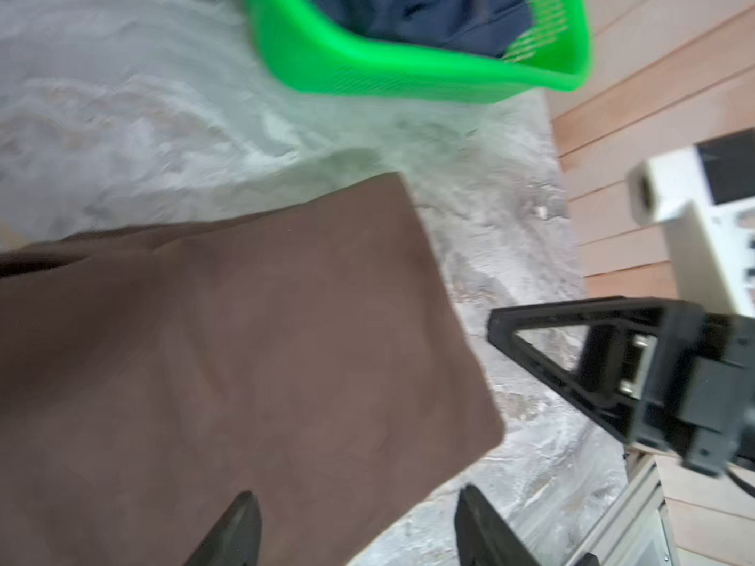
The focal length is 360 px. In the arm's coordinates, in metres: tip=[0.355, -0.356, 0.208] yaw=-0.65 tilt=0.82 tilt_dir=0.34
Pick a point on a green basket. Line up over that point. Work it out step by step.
Green basket: at (344, 62)
Where the gripper would land: (234, 440)
Error right in the image ≈ 0.038 m
Error up in the image ≈ 0.210 m
Image right, in the arm's axes = (cos(yaw), sin(yaw)) = (cos(-0.65), sin(-0.65)) = (0.796, -0.605)
Image up, in the arm's axes = (-sin(yaw), cos(yaw)) = (0.605, 0.796)
Move = error right · image right + error up · image up = 0.038 · (0.796, -0.605) + 0.210 · (0.605, 0.796) = (0.157, 0.144) m
Target = tip + move = (0.355, -0.356) + (0.157, 0.144) = (0.512, -0.212) m
Length of the move = √(0.157² + 0.144²) = 0.213 m
Lined up to begin with (within 0.02 m)? 0.213 ≥ 0.02, so no
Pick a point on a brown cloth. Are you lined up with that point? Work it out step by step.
Brown cloth: at (92, 381)
Where the gripper would land: (234, 440)
Error right in the image ≈ -0.071 m
Error up in the image ≈ 0.032 m
Image right, in the arm's axes = (cos(yaw), sin(yaw)) = (cos(-0.65), sin(-0.65)) = (0.796, -0.605)
Image up, in the arm's axes = (-sin(yaw), cos(yaw)) = (0.605, 0.796)
Move = error right · image right + error up · image up = -0.071 · (0.796, -0.605) + 0.032 · (0.605, 0.796) = (-0.037, 0.068) m
Target = tip + move = (0.355, -0.356) + (-0.037, 0.068) = (0.318, -0.288) m
Length of the move = √((-0.037)² + 0.068²) = 0.077 m
Lined up (within 0.02 m)? 0.077 ≥ 0.02, so no
